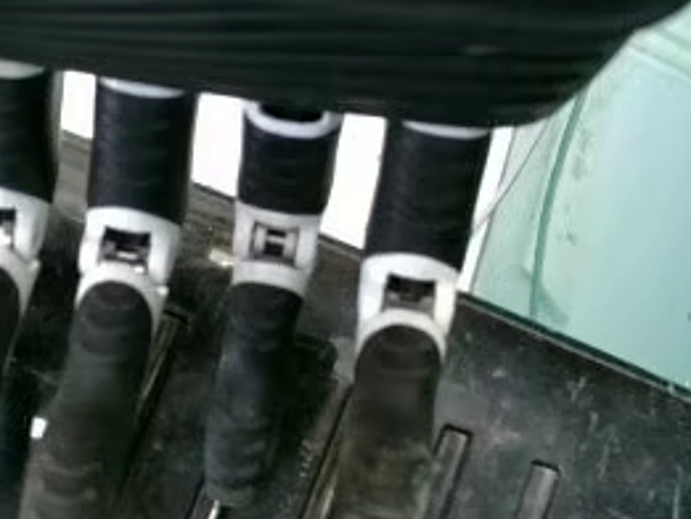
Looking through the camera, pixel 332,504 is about 5.6 in away.
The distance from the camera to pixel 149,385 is 5.5 in.
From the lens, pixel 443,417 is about 5.8 in away.
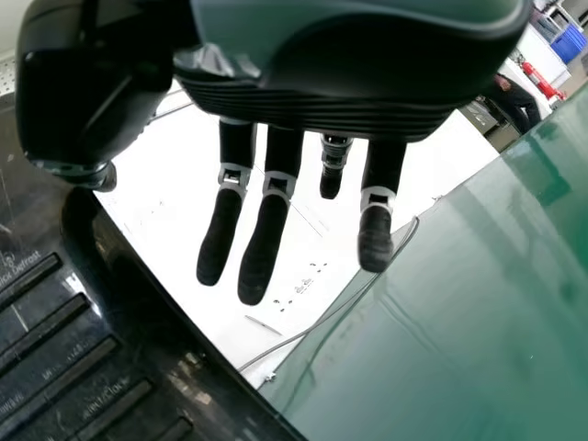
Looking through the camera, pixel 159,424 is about 2.7 in away.
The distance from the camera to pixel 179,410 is 2.8 in.
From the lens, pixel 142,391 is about 2.8 in away.
